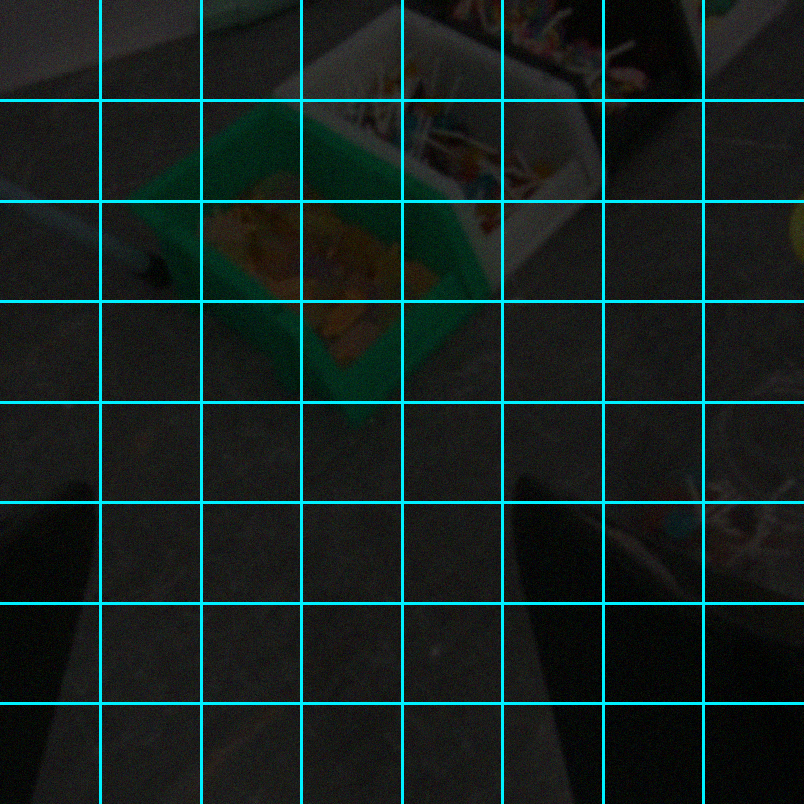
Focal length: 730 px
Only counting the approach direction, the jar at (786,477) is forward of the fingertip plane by 0.13 m.
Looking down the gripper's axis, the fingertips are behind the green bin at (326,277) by 0.27 m.
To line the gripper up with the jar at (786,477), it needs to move 0.26 m right.
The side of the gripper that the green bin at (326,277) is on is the right.
